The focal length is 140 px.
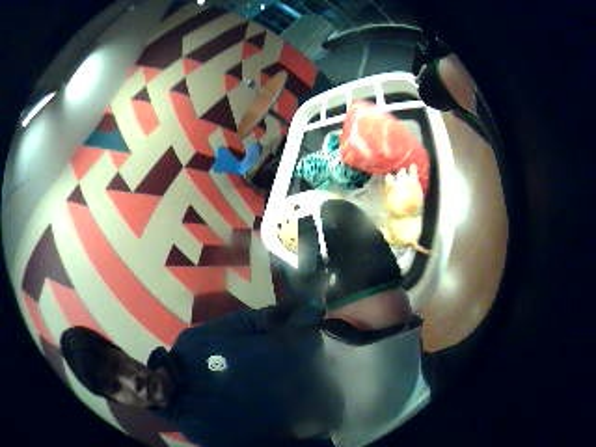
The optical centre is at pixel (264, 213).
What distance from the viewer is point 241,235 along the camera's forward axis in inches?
72.90

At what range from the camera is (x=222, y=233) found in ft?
5.533

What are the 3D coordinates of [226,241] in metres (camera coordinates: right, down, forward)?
(-0.448, 0.324, 1.653)

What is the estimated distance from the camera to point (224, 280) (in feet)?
4.259

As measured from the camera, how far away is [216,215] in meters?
1.806

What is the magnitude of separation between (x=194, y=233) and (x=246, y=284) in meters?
0.769

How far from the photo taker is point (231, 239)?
1.718 meters

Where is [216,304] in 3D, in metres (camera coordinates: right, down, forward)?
(-0.410, 0.787, 1.082)

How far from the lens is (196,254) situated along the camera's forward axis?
1304mm

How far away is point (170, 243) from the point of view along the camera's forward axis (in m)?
1.194

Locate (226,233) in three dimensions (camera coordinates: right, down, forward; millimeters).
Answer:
(-464, 244, 1720)

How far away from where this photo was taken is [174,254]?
115.2 cm

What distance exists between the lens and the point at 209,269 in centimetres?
128.6
